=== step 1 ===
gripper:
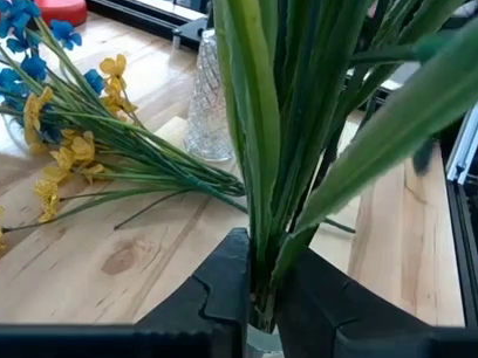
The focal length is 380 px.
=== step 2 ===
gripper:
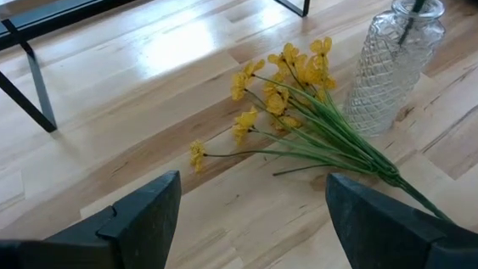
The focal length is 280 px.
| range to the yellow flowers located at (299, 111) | 327 mm |
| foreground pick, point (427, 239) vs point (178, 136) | point (427, 239) |
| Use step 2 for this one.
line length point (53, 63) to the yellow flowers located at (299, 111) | 381 mm |
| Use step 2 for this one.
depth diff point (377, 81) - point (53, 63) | -171 mm |
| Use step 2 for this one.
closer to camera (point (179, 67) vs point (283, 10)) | point (179, 67) |
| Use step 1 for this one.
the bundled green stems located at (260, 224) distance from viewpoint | 93 mm |
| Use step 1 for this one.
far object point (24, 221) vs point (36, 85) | point (36, 85) |
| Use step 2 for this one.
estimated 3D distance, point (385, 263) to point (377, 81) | 212 mm |
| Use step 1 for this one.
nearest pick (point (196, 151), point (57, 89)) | point (57, 89) |
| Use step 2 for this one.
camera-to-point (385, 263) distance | 74 mm |
